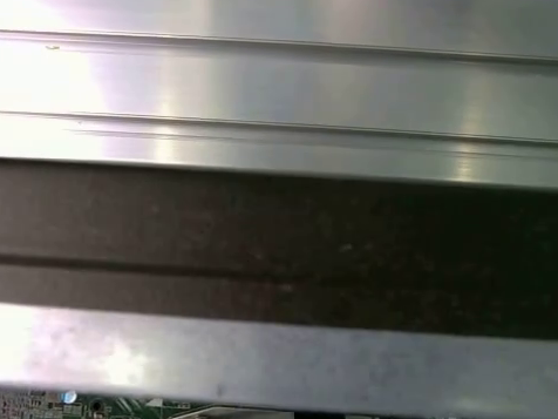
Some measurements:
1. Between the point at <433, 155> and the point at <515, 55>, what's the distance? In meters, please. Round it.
Approximately 0.06 meters.
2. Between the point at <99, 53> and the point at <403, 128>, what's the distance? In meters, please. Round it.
Approximately 0.15 meters.
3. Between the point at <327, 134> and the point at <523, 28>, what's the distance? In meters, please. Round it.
Approximately 0.10 meters.
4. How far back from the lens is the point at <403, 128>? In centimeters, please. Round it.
It's 22 centimeters away.
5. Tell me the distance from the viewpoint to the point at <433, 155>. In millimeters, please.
Estimated at 220 millimeters.
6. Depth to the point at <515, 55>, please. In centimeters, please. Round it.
That's 22 centimeters.
